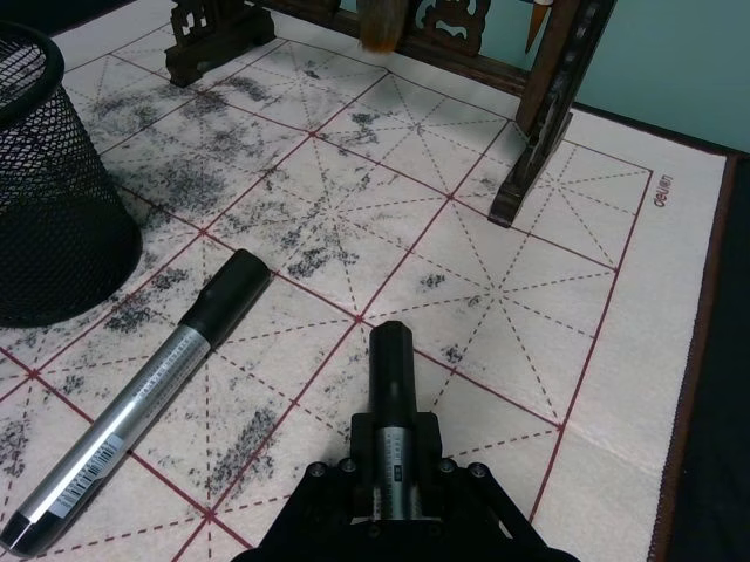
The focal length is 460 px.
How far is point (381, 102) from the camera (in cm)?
32.9
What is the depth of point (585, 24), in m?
0.20
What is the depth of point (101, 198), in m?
0.20
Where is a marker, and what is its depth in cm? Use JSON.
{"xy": [240, 281], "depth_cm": 21.0}
